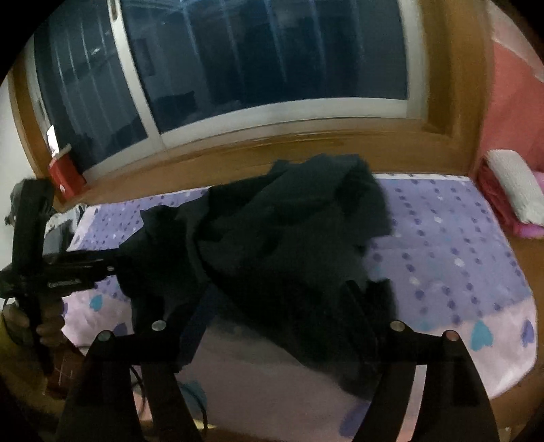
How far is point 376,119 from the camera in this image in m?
0.379

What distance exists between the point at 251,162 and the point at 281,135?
94 mm

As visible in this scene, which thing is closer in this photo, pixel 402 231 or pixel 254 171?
pixel 402 231

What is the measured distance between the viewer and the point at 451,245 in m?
0.217

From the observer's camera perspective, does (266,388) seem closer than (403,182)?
Yes

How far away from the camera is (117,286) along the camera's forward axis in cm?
29.0

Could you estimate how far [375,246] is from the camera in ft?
0.825

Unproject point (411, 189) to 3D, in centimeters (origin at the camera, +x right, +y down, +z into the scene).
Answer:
(25.1, -6.9, 31.3)

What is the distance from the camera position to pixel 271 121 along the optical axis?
0.425m

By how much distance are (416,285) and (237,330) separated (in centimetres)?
21.6

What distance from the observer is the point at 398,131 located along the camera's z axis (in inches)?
13.19

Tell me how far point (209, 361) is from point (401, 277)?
0.795ft

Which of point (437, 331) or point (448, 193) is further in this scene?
point (448, 193)

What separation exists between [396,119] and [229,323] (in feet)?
1.708

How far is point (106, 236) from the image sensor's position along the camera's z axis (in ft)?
1.324

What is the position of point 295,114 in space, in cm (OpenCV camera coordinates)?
(4.9, -24.9, 40.7)

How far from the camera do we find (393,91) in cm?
32.3
